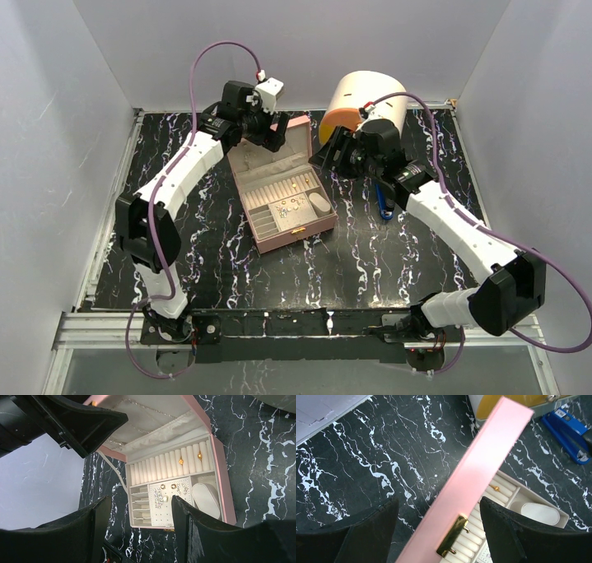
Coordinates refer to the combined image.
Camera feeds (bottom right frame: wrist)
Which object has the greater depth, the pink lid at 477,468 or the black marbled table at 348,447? The black marbled table
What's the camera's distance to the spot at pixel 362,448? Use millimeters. 364 mm
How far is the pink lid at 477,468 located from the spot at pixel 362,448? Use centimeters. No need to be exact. 34 cm
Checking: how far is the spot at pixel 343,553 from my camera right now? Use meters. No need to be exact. 0.06 m
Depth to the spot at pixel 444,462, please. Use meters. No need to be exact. 0.36 m
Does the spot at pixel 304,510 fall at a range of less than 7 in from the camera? No
